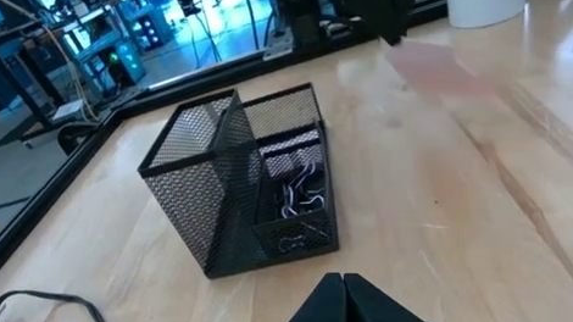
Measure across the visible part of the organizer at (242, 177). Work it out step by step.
True span ≈ 13.9 cm
Opposite edges: (218, 93), (258, 267)
Span in pixels = √((258 - 218)² + (267 - 93)²) = 179 px
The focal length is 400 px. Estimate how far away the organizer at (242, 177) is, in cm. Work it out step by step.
Depth = focal length · true span / span in pixels = 400 · 13.9 / 179 = 31.1 cm
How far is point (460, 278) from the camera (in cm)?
22.8
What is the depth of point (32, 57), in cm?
340.9
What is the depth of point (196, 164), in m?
0.24
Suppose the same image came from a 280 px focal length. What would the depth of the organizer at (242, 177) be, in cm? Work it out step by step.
Depth = focal length · true span / span in pixels = 280 · 13.9 / 179 = 21.7 cm
